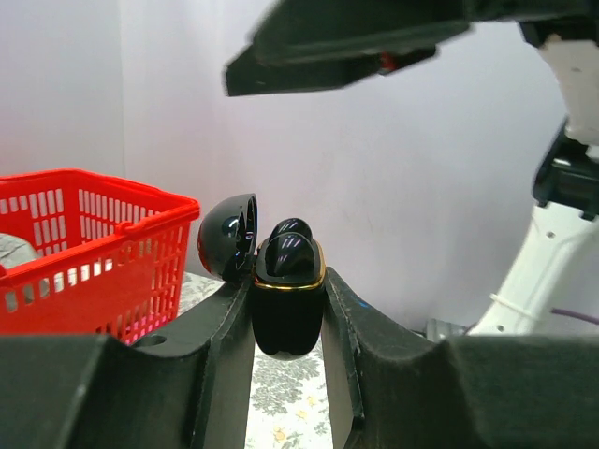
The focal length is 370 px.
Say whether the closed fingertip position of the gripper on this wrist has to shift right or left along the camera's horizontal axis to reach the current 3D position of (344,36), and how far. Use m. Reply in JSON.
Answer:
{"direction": "right", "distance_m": 0.021}

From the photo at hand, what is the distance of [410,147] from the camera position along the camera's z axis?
66.4 centimetres

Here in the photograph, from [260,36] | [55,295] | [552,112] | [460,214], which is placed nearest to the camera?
[260,36]

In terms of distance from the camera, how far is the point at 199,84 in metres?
0.754

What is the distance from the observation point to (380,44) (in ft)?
0.457

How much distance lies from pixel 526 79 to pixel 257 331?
0.658 metres

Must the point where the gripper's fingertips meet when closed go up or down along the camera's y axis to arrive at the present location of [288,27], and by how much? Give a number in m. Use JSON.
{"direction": "up", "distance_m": 0.091}

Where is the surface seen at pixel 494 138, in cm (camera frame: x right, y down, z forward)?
(34.5, -15.1, 61.9)

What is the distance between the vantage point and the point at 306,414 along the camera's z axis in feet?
1.659

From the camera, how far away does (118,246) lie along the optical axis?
1.430 feet

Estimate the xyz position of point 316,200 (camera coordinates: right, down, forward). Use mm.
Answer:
(50, -56, 751)

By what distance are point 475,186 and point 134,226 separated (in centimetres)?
56.4

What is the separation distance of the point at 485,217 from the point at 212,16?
0.638 meters

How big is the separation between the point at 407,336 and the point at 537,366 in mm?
45

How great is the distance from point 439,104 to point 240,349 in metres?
0.648

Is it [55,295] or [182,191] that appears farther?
[182,191]

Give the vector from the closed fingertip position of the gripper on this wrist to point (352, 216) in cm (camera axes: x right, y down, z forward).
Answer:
(12.2, -4.1, 58.8)

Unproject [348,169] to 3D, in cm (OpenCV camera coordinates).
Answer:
(10.9, -11.2, 71.2)

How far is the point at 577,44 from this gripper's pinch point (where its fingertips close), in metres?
0.292

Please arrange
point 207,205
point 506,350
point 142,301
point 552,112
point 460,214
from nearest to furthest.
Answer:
point 506,350, point 142,301, point 552,112, point 460,214, point 207,205

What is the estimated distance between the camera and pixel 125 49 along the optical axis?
0.781 m

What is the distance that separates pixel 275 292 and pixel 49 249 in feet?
2.299

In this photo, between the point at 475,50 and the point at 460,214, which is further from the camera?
the point at 460,214

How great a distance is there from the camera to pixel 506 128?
60.9 cm

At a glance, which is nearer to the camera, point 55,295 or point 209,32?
point 55,295

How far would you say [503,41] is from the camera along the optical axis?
0.572 m

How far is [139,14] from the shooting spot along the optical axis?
2.452ft
